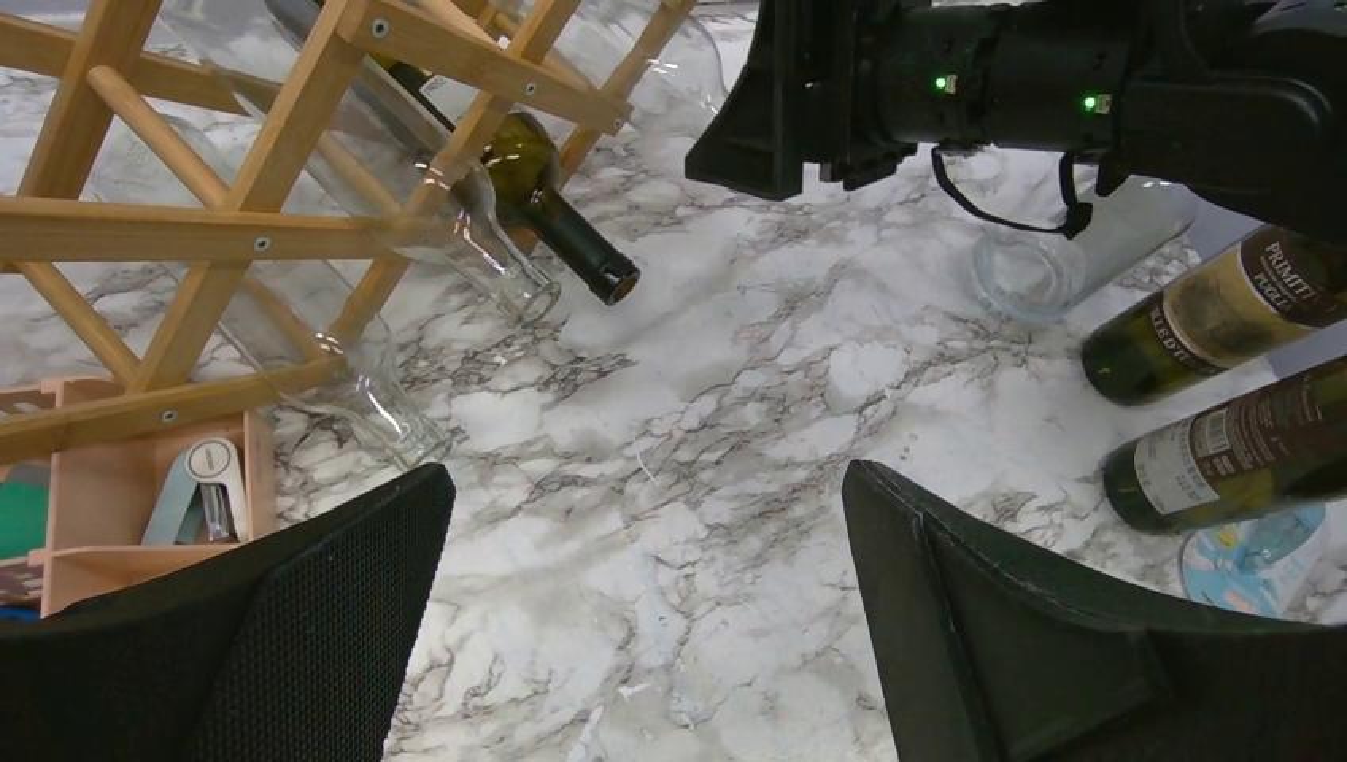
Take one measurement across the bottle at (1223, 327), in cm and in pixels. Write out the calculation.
Actual size ≈ 7.1 cm
Endpoints: (1197, 268), (1239, 364)
Size in the image = √((1239 - 1197)² + (364 - 268)²) = 105 px
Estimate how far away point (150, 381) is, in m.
0.307
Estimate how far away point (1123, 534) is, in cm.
50.4
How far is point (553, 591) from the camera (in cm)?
40.9
